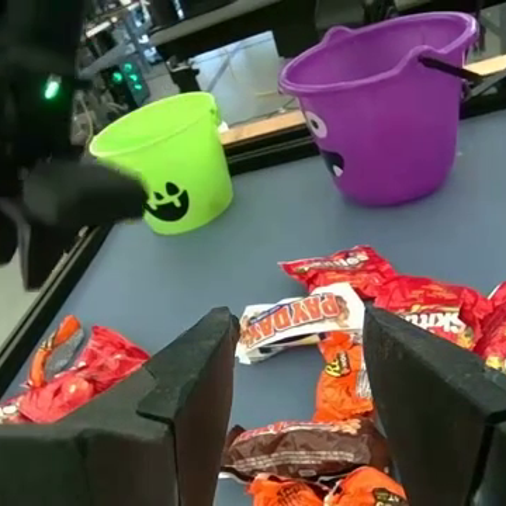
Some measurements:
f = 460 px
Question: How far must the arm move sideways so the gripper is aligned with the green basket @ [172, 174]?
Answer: 99 millimetres to the left

